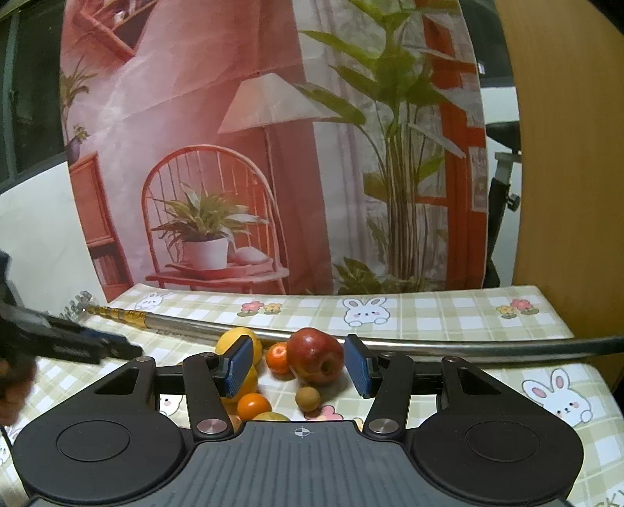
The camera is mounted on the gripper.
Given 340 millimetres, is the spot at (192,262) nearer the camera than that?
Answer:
nope
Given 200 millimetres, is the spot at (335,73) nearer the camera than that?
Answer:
nope
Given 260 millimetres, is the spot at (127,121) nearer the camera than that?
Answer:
nope
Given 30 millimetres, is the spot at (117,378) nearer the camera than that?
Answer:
nope
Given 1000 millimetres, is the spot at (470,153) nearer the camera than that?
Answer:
yep
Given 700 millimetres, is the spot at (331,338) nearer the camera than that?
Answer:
yep
